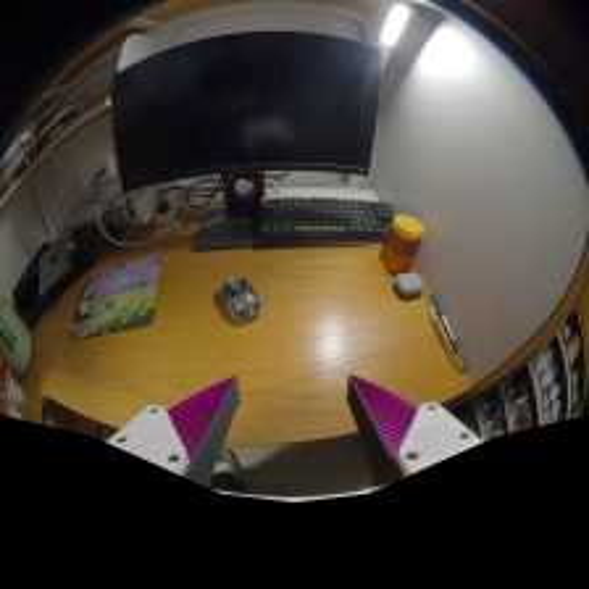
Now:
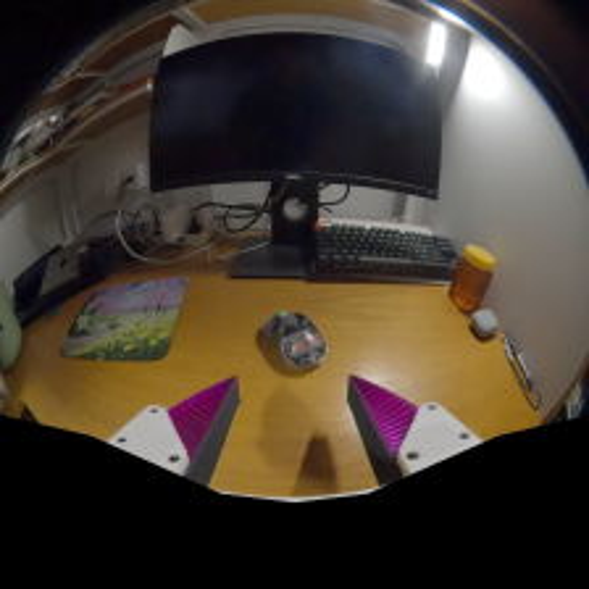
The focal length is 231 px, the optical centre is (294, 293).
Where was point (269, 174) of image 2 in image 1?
[220, 168]
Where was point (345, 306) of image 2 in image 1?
[283, 269]
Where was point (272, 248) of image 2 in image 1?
[227, 221]
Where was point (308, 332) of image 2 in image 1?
[248, 294]
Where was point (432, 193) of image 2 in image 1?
[363, 170]
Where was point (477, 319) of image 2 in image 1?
[400, 281]
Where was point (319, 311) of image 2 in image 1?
[261, 274]
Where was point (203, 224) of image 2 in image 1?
[170, 203]
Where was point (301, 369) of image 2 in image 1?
[243, 321]
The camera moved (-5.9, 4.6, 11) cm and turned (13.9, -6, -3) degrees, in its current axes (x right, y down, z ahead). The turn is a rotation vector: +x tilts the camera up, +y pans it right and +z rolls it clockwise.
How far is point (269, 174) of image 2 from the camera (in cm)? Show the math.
Match in image 1: (220, 168)
Lens distortion: too large to triangulate
Depth by eye ~ 34.8 cm
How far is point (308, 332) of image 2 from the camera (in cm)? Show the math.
Match in image 1: (248, 294)
Lens distortion: small
Corrected for the turn = (248, 294) rotated by (-13.9, 6, 3) degrees = (270, 349)
Shift in x = 270 - 308 = -38 px
Pixels from centre = 270 - 294 = -24 px
Depth = (focal length * move right - pixels from centre * move ahead) / shift = (231 * (-5.9) - (-24) * 11) / (-38) = (-1362.9 - (-264)) / (-38) = -1098.9 / (-38) = 28.9 cm
